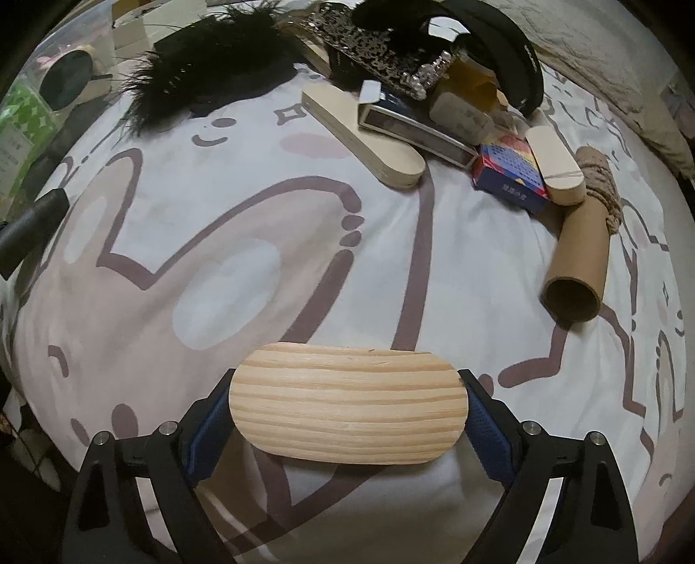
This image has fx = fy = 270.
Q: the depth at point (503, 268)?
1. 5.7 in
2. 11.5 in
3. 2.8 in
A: 1. 5.7 in
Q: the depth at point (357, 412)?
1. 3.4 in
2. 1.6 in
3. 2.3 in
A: 1. 3.4 in
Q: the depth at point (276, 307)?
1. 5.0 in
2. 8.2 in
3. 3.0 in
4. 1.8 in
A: 1. 5.0 in
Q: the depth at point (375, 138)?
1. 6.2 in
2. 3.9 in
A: 1. 6.2 in
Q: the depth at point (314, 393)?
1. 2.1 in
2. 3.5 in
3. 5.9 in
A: 2. 3.5 in
